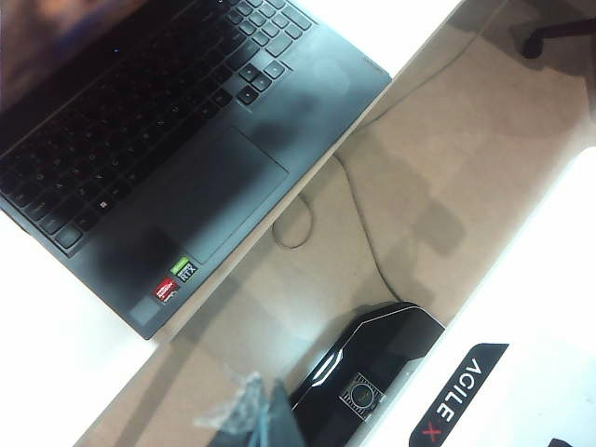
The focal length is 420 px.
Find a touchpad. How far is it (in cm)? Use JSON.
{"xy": [226, 179], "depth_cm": 40.2}
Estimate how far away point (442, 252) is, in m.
1.23
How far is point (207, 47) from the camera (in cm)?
43.9
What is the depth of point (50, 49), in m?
0.37
